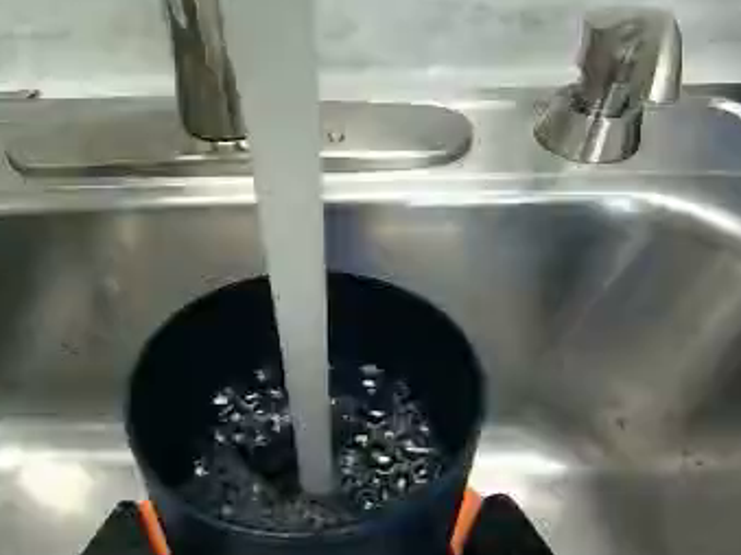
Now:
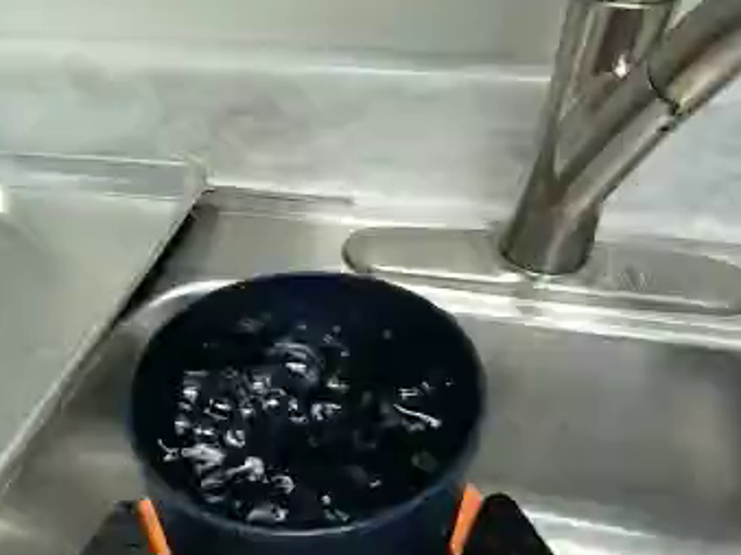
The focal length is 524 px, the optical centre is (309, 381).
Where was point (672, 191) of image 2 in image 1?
[391, 32]
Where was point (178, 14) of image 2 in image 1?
out of view
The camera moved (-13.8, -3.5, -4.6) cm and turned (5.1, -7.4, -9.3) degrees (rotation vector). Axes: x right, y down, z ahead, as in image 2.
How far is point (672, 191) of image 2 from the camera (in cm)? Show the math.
Match in image 1: (391, 32)
Lens distortion: small
Corrected for the turn = (391, 32) rotated by (-5.1, 7.4, 9.3) degrees = (507, 107)
Parallax in x = 507 − 672 = -165 px
Pixels from centre = 507 − 309 = 198 px
Depth = (focal length × move right − pixels from centre × move ahead) / parallax = (524 × (-13.8) − 198 × (-4.6)) / (-165) = (-7231.2 − (-910.8)) / (-165) = -6320.4 / (-165) = 38.3 cm
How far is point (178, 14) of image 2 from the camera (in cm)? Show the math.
Match in image 1: out of view, so can't triangulate
Estimated depth ≈ 39.2 cm
